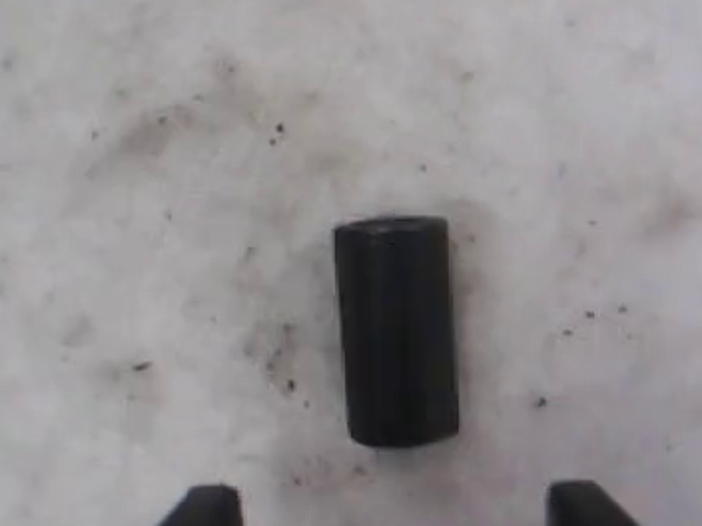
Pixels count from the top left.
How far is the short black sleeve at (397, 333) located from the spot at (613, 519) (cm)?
Approximately 5.0 centimeters.

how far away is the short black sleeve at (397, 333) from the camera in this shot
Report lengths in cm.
It's roughly 14.6 centimeters from the lens.

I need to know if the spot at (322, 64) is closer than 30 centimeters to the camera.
Yes

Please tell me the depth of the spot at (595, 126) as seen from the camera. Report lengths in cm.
About 15.9 centimeters from the camera.

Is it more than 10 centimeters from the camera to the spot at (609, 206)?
Yes

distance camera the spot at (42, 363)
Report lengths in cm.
The depth is 15.7 centimeters.

